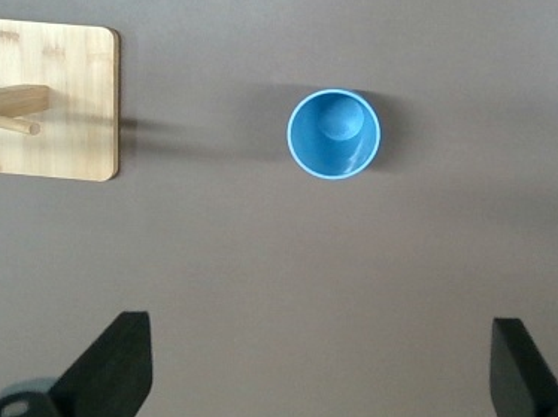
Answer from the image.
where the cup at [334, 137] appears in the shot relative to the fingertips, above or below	Above.
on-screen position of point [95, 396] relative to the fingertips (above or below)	Below.
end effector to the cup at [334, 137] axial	17.1in.
